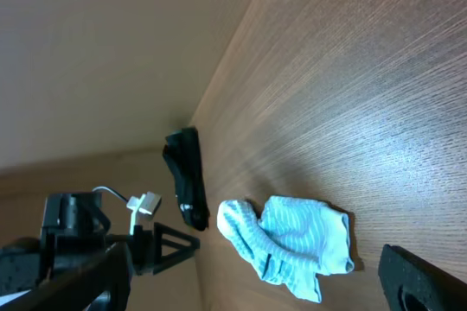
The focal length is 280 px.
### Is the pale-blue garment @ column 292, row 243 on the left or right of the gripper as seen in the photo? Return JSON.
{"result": "right"}

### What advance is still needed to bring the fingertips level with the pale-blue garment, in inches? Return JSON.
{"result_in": 8}

